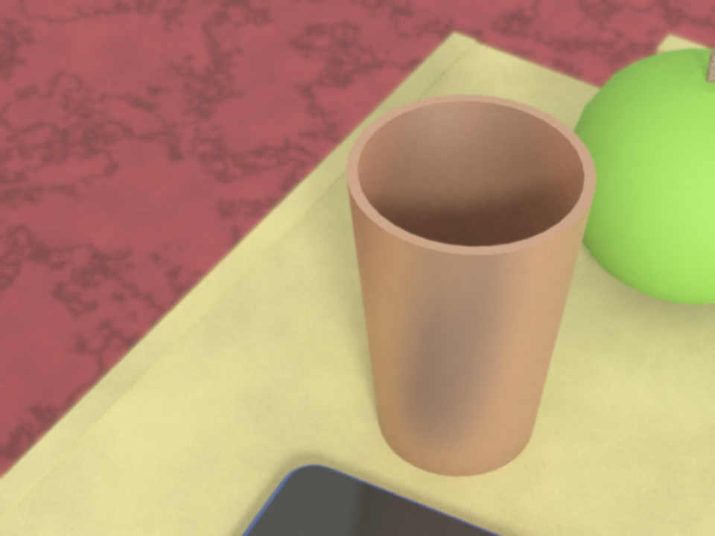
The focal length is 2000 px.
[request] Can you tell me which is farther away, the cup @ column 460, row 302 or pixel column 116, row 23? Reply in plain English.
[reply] Comparing the cup @ column 460, row 302 with pixel column 116, row 23, the object at greater depth is pixel column 116, row 23.
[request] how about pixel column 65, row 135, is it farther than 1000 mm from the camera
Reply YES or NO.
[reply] YES.
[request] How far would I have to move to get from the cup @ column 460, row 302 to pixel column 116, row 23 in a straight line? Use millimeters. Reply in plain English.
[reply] Between the cup @ column 460, row 302 and pixel column 116, row 23, the distance is 2154 mm.
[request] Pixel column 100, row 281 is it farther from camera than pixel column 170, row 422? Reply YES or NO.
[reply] YES.
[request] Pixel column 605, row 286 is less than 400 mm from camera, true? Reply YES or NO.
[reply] NO.
